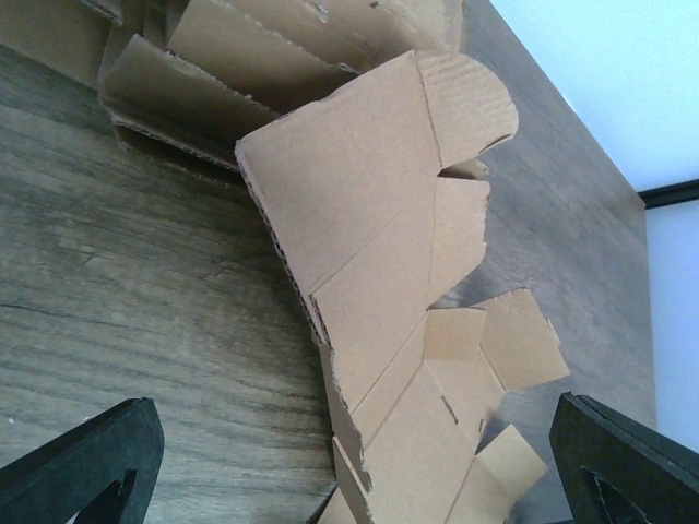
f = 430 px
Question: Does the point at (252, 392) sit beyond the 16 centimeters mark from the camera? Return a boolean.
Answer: True

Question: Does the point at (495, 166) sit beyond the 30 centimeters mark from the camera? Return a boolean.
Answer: True

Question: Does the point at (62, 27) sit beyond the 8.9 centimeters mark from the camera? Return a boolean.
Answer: True

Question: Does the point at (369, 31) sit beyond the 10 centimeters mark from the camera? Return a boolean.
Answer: True

